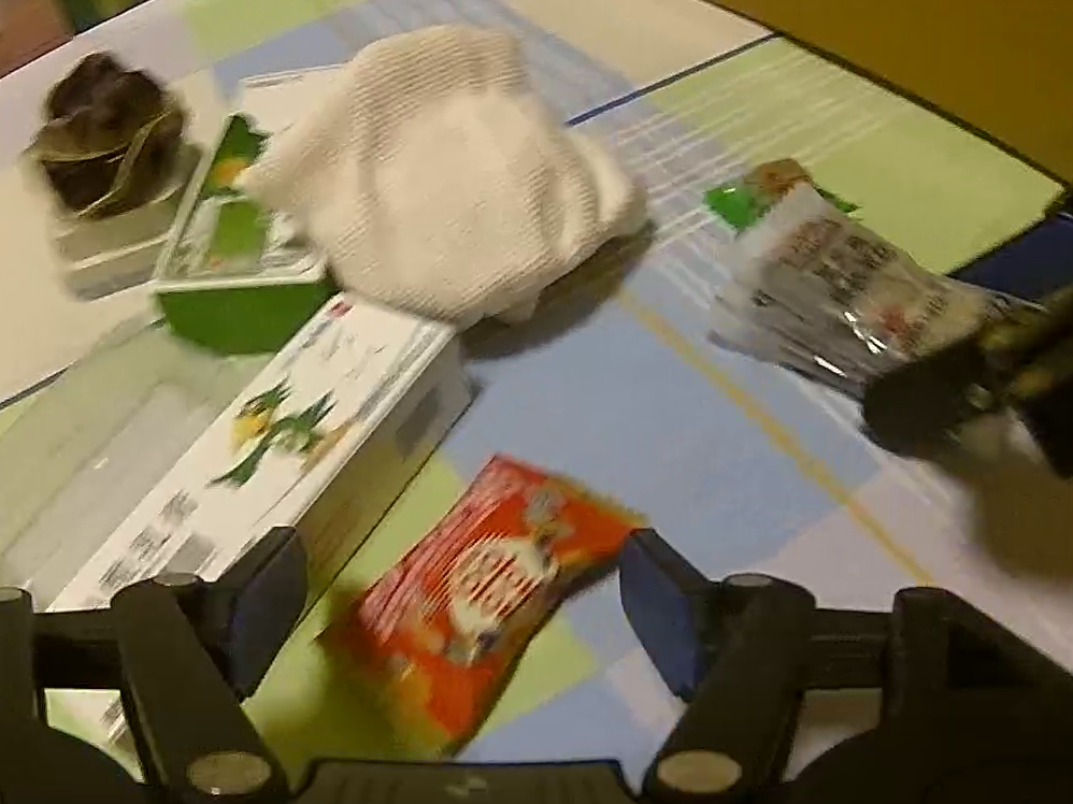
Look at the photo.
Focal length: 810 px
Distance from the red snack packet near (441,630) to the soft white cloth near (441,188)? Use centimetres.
Around 10.9 cm.
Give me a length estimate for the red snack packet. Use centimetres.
I'd say 6.1 cm.
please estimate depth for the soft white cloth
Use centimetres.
20.3 cm.
